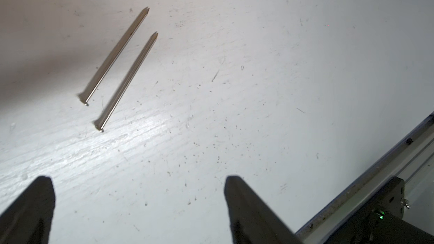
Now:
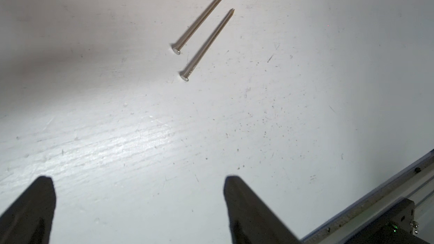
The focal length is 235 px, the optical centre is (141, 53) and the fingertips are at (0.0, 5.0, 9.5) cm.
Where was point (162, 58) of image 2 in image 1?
[67, 111]
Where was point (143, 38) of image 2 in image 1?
[34, 96]
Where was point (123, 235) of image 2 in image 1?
out of view
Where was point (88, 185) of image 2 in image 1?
out of view
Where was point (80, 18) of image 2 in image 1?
out of view
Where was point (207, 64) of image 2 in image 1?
[131, 104]
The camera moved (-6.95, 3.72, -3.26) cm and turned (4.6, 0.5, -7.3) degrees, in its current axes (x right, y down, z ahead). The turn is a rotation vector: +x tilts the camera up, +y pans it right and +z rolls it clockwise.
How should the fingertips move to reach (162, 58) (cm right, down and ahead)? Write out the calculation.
Match in image 1: (67, 111)
Lens distortion: small
Corrected for the turn = (67, 111) rotated by (-4.6, -0.5, 7.3) degrees = (55, 121)
Parallax in x = 55 − 162 = -107 px
Pixels from centre = 55 − 141 = -86 px
Depth = (focal length × move right − pixels from centre × move ahead) / parallax = (235 × (-6.95) − (-86) × (-3.26)) / (-107) = (-1633.25 − 280.36) / (-107) = -1913.61 / (-107) = 17.9 cm
Right of the camera = (x − centre x) × depth / focal length = (162 − 141) × 17.9 / 235 = 1.6 cm
Down from the camera = (y − centre y) × depth / focal length = (58 − 53) × 17.9 / 235 = 0.4 cm
From the fingertips = (right, down, depth) − fingertips = (1.6, 0.4, 17.9) − (0.0, 5.0, 9.5) = (1.6, -4.6, 8.4) cm
If I closed now, would that point be between the fingertips? no
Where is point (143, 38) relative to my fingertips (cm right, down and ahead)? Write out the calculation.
Match in image 1: (34, 96)
Lens distortion: small
Corrected for the turn = (34, 96) rotated by (-4.6, -0.5, 7.3) degrees = (24, 102)
Parallax in x = 24 − 143 = -119 px
Pixels from centre = 24 − 141 = -117 px
Depth = (focal length × move right − pixels from centre × move ahead) / parallax = (235 × (-6.95) − (-117) × (-3.26)) / (-119) = (-1633.25 − 381.42) / (-119) = -2014.67 / (-119) = 16.9 cm
Right of the camera = (x − centre x) × depth / focal length = (143 − 141) × 16.9 / 235 = 0.1 cm
Down from the camera = (y − centre y) × depth / focal length = (38 − 53) × 16.9 / 235 = -1.1 cm
From the fingertips = (right, down, depth) − fingertips = (0.1, -1.1, 16.9) − (0.0, 5.0, 9.5) = (0.1, -6.1, 7.4) cm
If I closed now, would that point be between the fingertips? no
